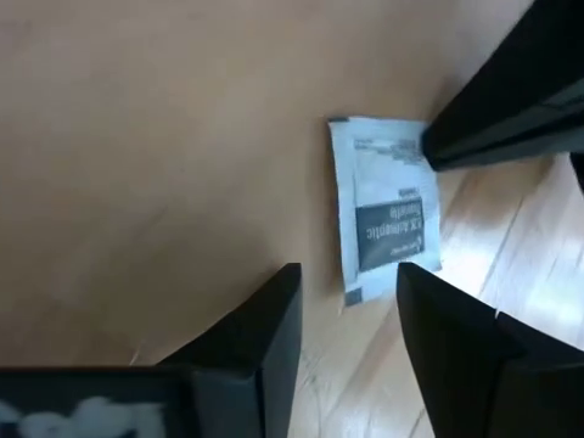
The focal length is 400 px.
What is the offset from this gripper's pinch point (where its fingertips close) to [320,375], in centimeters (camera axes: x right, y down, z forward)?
(-1.0, 2.8, 1.0)

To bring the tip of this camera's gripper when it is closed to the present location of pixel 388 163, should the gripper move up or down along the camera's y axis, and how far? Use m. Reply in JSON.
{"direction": "up", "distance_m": 0.037}

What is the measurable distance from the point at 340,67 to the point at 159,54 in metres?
0.052

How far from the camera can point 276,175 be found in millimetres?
106

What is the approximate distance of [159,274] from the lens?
0.090 metres

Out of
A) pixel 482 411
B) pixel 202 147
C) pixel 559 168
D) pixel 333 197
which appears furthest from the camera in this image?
pixel 559 168

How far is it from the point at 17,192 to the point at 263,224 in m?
0.052

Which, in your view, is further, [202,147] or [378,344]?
[378,344]

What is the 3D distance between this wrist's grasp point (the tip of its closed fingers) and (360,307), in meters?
0.021

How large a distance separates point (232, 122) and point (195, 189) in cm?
1.9

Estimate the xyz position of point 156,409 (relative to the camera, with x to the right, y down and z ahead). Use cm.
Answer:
(-1.2, 1.7, 3.7)

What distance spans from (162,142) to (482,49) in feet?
0.460

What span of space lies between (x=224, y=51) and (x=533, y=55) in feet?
0.320

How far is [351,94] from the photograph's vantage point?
120 millimetres

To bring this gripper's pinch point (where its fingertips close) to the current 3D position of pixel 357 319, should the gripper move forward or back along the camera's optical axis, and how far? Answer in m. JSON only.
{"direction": "forward", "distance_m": 0.018}

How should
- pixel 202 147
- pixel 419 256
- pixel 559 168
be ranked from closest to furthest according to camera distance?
pixel 202 147, pixel 419 256, pixel 559 168

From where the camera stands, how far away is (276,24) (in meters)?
0.104

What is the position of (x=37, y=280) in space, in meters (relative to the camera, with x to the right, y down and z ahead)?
(-0.048, 0.012, 0.078)

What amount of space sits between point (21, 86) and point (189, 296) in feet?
0.172

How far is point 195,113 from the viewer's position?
0.093m

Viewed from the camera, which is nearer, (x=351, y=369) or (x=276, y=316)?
(x=276, y=316)

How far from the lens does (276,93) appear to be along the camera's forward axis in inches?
4.13

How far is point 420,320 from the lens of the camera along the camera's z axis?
0.087 metres

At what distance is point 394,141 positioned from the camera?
130mm

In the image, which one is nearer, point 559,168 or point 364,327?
point 364,327

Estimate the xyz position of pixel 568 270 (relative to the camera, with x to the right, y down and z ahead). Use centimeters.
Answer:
(16.5, 3.1, 22.3)

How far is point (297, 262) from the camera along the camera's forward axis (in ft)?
0.366
